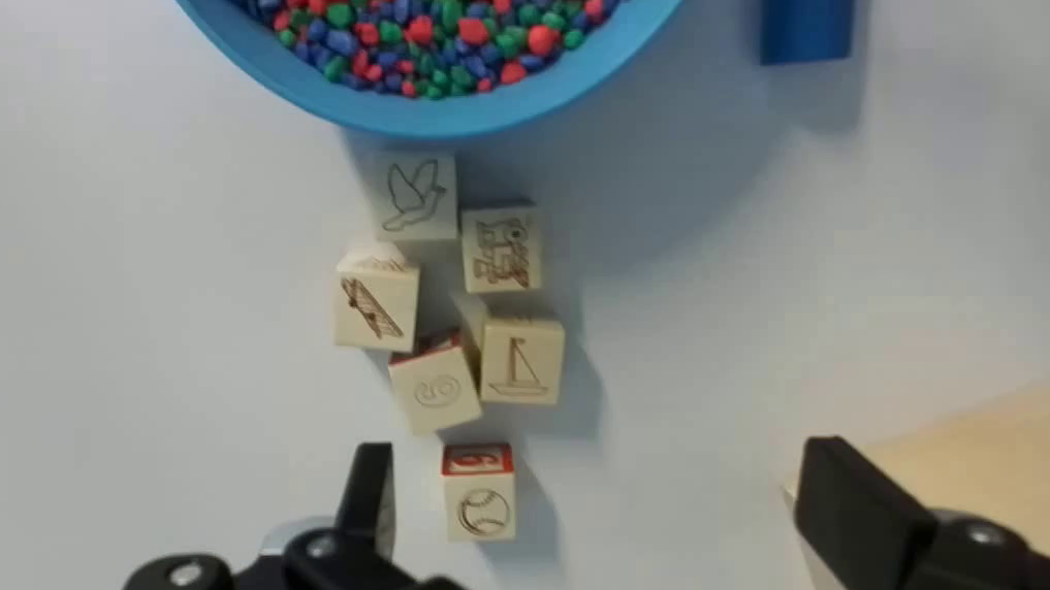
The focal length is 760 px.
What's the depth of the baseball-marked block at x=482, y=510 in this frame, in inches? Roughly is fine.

12 inches from the camera.

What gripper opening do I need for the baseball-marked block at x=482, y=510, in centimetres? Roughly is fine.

Somewhere near 3 centimetres.

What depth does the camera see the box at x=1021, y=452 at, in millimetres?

The depth is 322 millimetres.

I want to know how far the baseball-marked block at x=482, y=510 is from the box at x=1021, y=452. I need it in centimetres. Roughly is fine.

Roughly 23 centimetres in a straight line.

